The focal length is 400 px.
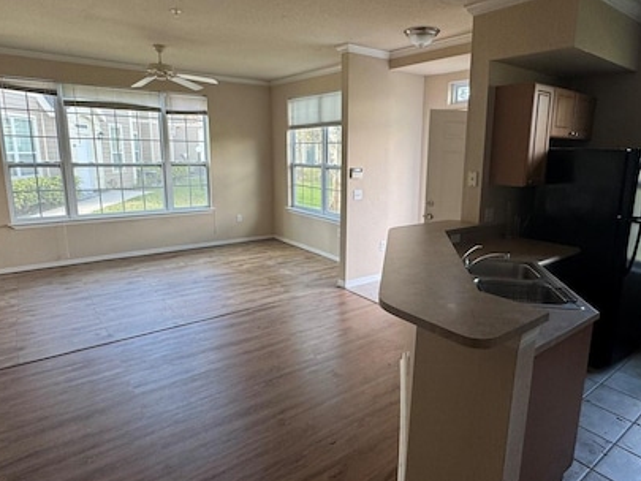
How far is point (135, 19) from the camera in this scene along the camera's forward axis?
3.58m

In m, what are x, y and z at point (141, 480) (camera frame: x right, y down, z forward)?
(-0.84, 1.15, 2.09)

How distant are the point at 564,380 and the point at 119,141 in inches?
235

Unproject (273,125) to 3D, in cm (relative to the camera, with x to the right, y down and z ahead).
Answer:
(-75, -195, 685)

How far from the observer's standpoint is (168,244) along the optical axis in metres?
6.40

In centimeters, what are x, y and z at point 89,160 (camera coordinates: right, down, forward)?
(-300, -108, 565)

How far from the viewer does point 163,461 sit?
220 cm

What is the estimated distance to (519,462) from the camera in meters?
1.40

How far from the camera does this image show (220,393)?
276cm

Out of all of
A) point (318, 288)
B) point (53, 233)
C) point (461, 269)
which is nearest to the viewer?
point (461, 269)

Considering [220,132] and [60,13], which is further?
[220,132]

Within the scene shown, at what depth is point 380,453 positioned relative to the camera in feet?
7.10

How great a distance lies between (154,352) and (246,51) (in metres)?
3.31

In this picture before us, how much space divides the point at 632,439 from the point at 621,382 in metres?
0.66

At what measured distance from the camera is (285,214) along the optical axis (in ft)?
22.6

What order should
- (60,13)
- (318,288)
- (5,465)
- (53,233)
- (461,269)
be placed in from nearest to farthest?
(461,269), (5,465), (60,13), (318,288), (53,233)

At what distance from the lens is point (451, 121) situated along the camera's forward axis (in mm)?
3951

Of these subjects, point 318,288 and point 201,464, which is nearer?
point 201,464

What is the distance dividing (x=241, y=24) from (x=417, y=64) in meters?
1.84

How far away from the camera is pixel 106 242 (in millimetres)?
5944

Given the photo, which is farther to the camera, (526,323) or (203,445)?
(203,445)

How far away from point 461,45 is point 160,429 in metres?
3.89

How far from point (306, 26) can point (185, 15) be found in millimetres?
983
